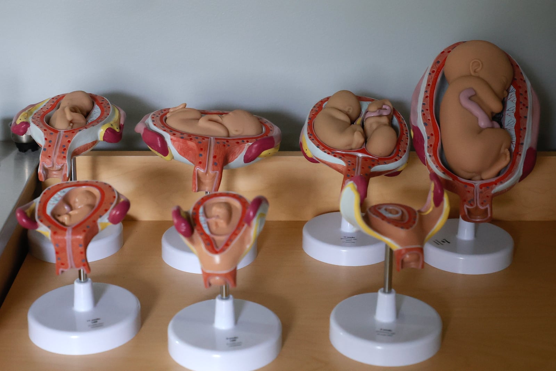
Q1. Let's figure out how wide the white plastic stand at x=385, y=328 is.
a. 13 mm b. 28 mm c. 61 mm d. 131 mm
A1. d.

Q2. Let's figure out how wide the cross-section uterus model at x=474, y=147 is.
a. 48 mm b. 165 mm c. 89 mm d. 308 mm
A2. b.

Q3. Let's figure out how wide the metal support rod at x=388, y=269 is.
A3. 9 mm.

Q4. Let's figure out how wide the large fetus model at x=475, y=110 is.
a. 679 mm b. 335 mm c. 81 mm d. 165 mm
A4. c.

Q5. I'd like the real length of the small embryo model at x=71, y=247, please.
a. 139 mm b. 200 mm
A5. b.

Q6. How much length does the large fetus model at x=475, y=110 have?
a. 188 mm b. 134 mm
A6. a.

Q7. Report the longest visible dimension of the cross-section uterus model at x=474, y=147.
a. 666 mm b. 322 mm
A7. b.

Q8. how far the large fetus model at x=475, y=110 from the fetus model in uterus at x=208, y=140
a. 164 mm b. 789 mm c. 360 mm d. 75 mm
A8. c.

